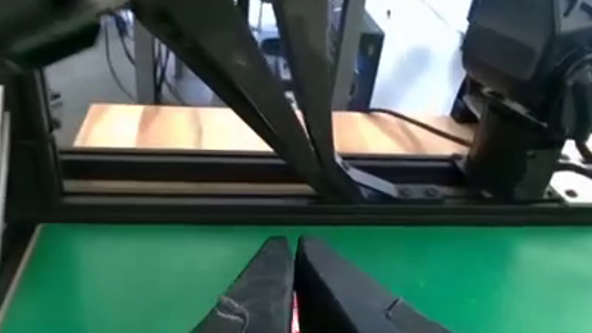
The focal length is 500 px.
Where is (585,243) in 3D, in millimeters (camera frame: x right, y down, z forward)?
(217, 58, 390)

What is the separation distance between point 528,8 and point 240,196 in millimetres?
225

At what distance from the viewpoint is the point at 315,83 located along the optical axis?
0.16 m

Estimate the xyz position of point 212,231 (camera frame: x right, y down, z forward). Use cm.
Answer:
(-6.0, 4.6, 35.1)

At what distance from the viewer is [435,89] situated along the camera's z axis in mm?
2715

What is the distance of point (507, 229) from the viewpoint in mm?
394

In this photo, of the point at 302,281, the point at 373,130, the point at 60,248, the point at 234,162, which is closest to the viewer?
the point at 302,281

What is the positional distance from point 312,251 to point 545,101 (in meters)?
0.30

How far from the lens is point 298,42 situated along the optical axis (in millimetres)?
159

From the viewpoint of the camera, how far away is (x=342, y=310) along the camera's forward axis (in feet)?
0.24

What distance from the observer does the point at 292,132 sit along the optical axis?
0.17 metres

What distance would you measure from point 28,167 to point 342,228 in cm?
22.1

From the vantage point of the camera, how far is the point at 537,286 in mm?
345

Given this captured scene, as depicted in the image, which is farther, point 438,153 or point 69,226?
point 438,153

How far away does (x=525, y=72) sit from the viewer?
332 mm

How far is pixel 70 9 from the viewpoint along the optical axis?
0.16 m

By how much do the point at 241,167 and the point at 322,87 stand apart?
0.768 feet

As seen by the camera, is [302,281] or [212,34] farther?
[212,34]

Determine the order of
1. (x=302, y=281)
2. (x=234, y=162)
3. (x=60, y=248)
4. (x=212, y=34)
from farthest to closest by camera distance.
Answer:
(x=234, y=162)
(x=60, y=248)
(x=212, y=34)
(x=302, y=281)

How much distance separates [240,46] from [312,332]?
0.323 ft

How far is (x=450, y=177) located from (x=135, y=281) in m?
0.26

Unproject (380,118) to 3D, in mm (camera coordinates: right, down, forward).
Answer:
(87, -50, 533)

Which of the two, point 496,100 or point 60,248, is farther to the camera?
point 496,100
